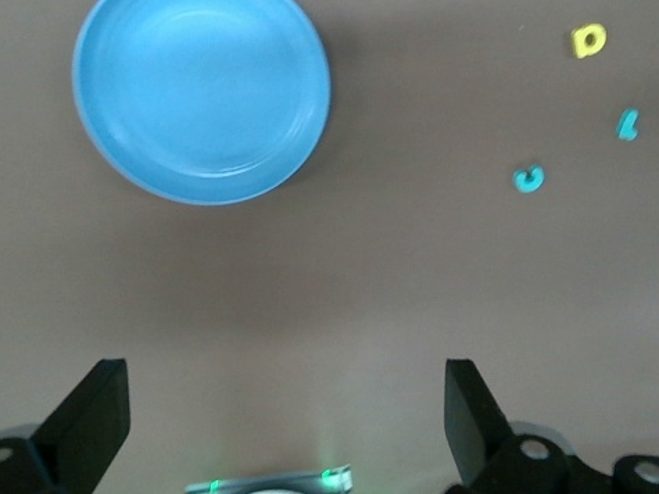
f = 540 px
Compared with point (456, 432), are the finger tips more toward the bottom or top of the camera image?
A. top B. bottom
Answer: A.
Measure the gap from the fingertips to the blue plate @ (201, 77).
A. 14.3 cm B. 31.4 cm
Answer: B.
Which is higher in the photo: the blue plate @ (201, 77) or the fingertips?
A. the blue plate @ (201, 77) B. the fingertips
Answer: A.
